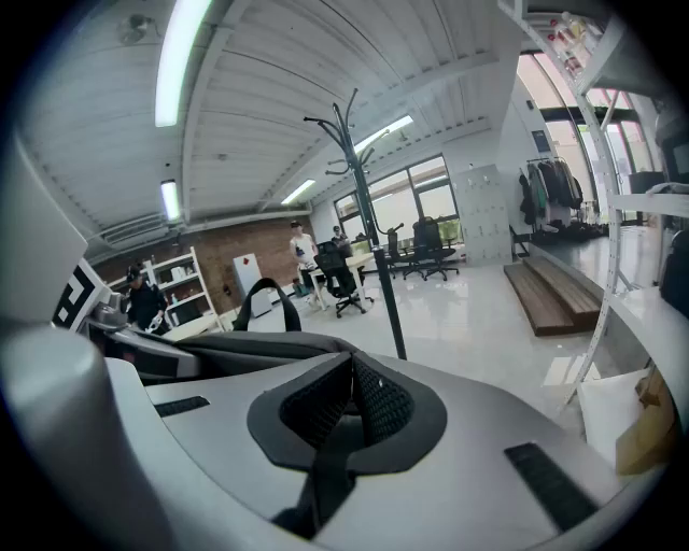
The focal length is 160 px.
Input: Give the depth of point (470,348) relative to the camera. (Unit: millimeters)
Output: Roughly 1072mm.
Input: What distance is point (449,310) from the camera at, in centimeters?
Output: Depth: 170.0cm.
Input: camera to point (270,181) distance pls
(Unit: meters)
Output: The camera is 2.985m from point (270,181).
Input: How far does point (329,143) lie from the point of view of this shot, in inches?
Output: Looks like 83.3in.
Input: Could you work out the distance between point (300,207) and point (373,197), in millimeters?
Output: Roughly 2390mm.
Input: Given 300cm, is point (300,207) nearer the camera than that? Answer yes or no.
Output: No.
